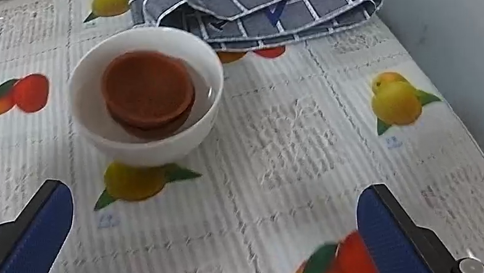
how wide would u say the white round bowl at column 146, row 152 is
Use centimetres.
About 11.8 centimetres, judging by the image.

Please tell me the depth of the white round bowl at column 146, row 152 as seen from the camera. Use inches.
The depth is 9.9 inches.

